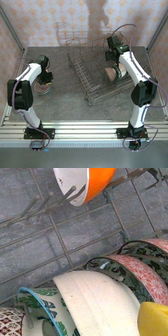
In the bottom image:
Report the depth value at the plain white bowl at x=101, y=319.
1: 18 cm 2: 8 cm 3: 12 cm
1: 18 cm
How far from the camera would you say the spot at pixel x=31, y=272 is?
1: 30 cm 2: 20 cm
1: 30 cm
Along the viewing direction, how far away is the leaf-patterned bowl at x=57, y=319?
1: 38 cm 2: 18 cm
2: 18 cm
